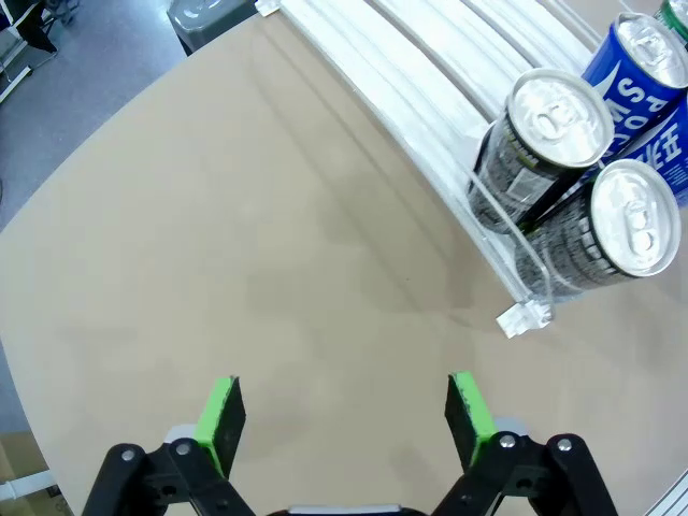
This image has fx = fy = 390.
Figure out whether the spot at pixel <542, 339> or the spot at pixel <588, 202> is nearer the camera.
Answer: spot at pixel <588, 202>
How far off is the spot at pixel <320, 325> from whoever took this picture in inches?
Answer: 10.5
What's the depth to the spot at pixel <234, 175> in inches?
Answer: 11.6
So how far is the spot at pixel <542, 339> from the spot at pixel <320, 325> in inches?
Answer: 6.2
